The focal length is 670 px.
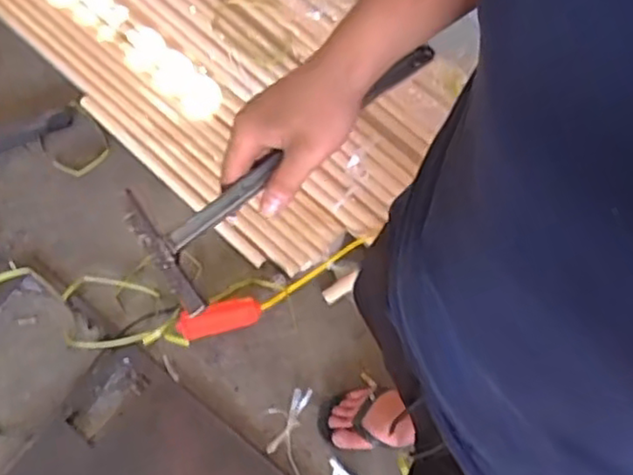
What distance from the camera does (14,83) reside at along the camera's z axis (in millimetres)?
1583

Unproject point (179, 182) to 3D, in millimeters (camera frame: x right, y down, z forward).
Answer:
(-315, -127, 1520)

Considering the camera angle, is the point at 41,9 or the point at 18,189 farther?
the point at 41,9

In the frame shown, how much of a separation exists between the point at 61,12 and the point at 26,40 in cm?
12.5

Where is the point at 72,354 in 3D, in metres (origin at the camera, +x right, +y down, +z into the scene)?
(-0.484, 0.233, 1.323)

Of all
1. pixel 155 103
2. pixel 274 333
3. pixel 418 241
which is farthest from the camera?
pixel 155 103

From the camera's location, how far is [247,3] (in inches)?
60.03

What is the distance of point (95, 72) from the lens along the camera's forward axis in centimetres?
157.2

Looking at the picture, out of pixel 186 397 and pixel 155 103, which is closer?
pixel 186 397

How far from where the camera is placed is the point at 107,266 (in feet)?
4.530

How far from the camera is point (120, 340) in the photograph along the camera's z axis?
1333 mm

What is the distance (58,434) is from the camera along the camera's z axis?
126.0 centimetres

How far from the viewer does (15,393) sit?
1.288m

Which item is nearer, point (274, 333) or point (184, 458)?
point (184, 458)

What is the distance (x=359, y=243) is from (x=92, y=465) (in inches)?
26.41

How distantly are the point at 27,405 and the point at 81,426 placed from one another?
0.115 m

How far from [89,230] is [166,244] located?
97.5 cm

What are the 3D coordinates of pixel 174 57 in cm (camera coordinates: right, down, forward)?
(-34.2, -43.3, 156.7)

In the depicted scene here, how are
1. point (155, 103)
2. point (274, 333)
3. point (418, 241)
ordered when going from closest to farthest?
point (418, 241)
point (274, 333)
point (155, 103)

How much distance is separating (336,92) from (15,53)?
1456 millimetres

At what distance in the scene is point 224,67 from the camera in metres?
1.539

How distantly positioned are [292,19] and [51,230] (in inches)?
28.11

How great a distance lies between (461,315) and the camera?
402 mm
